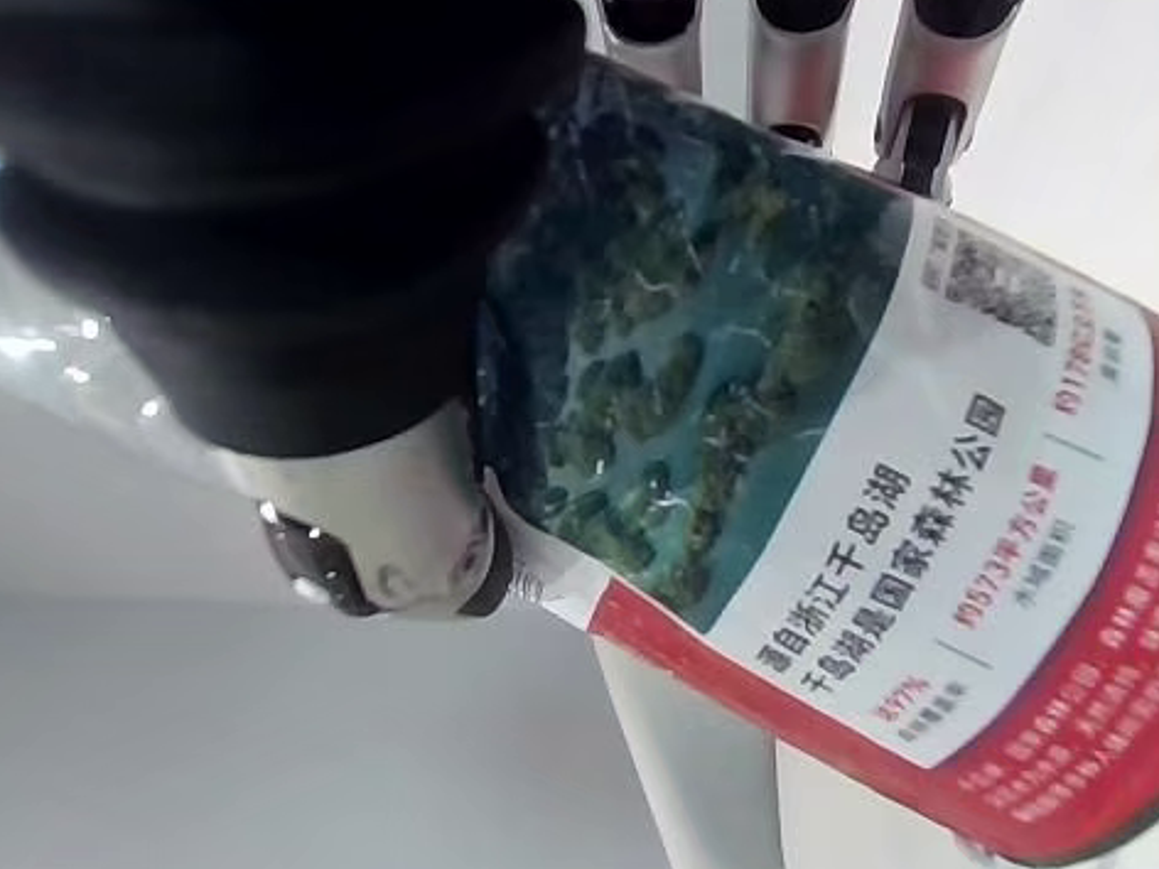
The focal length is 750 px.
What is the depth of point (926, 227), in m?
0.081
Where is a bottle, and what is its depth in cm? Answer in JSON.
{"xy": [941, 509], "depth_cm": 7.0}
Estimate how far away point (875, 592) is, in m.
0.072
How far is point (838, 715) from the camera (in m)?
0.078
